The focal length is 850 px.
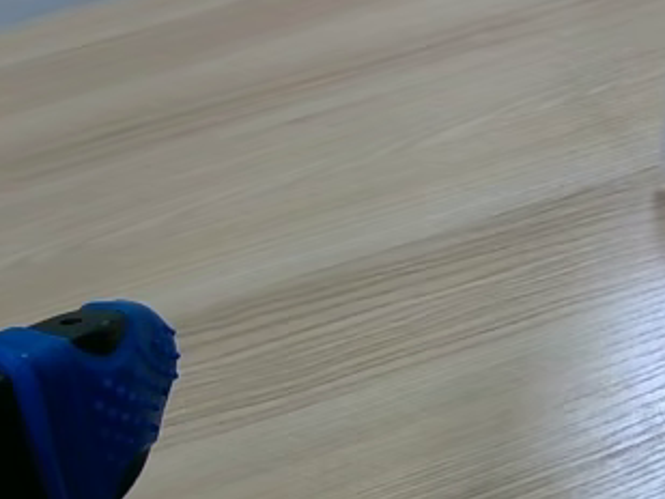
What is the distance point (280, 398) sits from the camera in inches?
14.33

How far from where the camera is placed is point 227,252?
0.44 metres

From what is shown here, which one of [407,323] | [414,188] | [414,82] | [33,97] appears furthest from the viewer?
[33,97]

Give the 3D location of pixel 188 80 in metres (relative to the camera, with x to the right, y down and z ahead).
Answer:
(-0.094, -0.111, 0.583)

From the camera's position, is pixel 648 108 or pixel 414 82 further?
pixel 414 82

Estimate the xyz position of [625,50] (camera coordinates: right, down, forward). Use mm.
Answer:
(178, -122, 506)

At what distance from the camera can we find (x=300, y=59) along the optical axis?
22.70 inches

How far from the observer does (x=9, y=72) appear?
0.64 metres

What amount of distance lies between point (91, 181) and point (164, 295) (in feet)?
0.41

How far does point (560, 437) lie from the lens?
317 mm

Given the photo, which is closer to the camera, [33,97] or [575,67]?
[575,67]

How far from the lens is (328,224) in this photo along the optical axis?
17.43 inches

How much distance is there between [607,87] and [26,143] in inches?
14.22

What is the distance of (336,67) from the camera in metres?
0.56

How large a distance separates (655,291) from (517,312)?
6.2cm

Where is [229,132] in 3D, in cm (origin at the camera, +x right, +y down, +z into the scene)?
(-6.1, -7.0, 52.7)

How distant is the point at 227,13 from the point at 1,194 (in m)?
0.22

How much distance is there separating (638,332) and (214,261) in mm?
213

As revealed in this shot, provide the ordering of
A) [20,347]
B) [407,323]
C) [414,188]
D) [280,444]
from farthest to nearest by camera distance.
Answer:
[414,188] > [407,323] > [280,444] > [20,347]

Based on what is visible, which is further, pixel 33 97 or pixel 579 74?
pixel 33 97

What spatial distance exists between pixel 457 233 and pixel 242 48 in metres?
0.26

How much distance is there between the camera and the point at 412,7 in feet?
1.96

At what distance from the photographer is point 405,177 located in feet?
1.50
